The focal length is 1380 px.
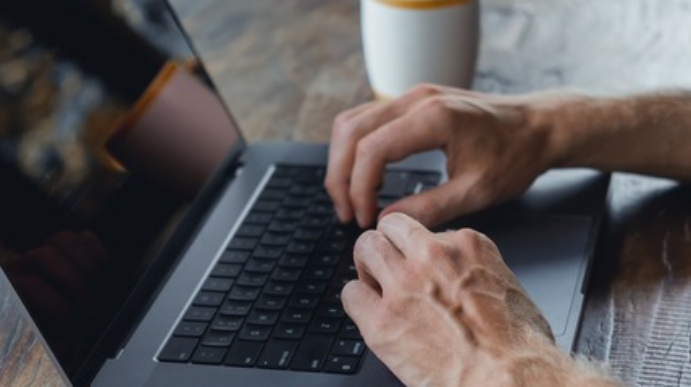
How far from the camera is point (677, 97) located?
3.80 ft

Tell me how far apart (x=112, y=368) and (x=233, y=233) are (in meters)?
0.20

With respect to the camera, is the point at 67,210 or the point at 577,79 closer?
the point at 67,210

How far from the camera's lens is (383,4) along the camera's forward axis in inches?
48.4

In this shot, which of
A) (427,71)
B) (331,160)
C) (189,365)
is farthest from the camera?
(427,71)

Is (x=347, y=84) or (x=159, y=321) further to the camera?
(x=347, y=84)

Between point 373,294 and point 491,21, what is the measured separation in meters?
0.63

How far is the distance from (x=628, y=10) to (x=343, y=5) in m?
0.31

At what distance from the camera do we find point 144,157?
1.05m

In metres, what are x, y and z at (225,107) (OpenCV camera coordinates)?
(-0.10, -0.07, 1.18)

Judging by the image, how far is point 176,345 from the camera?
894 mm

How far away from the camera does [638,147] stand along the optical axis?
1.11 m

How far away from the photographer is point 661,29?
4.64 ft

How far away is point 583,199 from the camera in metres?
1.09

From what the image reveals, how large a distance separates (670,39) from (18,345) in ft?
2.49

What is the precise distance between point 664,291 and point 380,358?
230mm

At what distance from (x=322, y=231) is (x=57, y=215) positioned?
0.21 meters

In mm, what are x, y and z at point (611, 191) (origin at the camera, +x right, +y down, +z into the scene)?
(218, -2, 1123)

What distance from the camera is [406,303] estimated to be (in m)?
0.86

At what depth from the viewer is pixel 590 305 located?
0.95 m

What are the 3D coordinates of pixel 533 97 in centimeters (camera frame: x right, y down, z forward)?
(16, -8, 115)

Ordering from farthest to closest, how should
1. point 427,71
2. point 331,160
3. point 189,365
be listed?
point 427,71
point 331,160
point 189,365

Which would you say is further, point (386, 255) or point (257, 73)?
point (257, 73)
